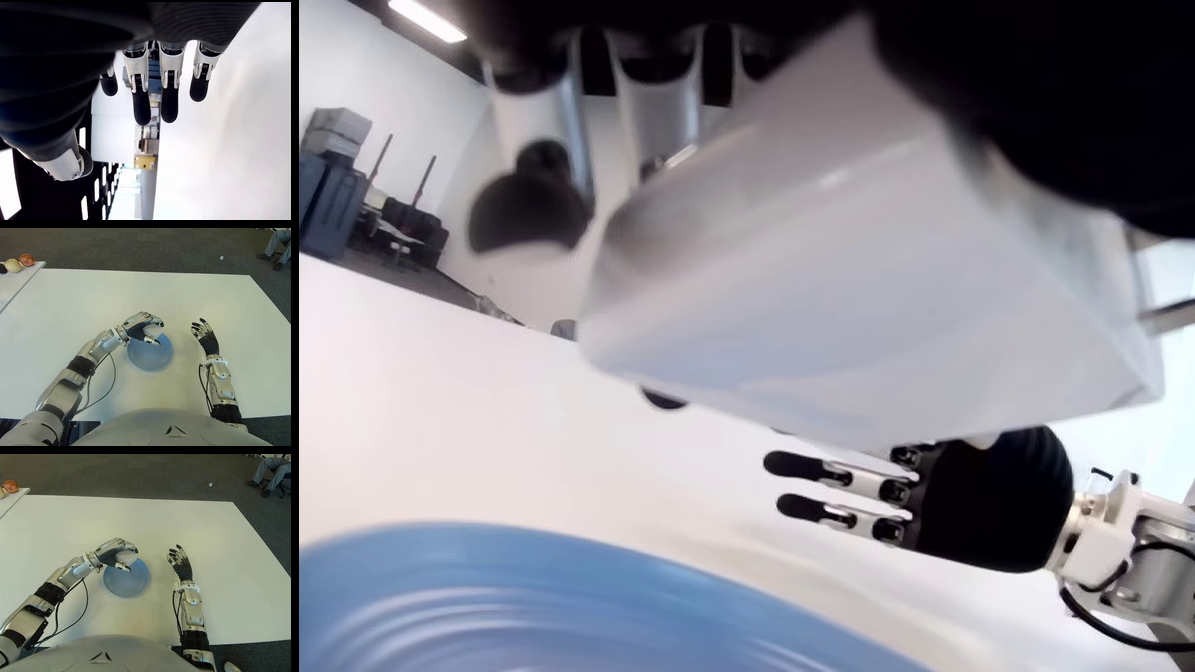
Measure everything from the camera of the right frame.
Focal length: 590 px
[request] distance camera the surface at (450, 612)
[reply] 0.103 m
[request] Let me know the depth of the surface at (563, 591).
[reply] 0.131 m
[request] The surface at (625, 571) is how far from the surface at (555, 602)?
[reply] 0.024 m
